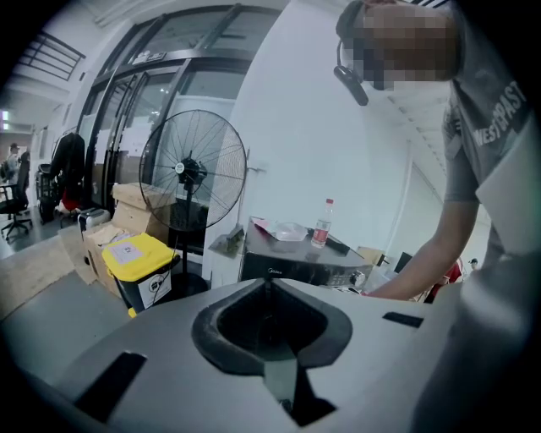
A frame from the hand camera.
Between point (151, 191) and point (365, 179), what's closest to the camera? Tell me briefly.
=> That's point (151, 191).
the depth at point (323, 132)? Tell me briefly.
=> Roughly 99.8 centimeters from the viewpoint.
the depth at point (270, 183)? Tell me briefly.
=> 105.8 centimeters, roughly.
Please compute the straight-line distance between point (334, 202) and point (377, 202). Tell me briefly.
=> The distance is about 65.6 centimeters.
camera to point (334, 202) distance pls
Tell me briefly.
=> 117.0 centimeters.
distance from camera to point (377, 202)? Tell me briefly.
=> Approximately 124.7 centimeters.
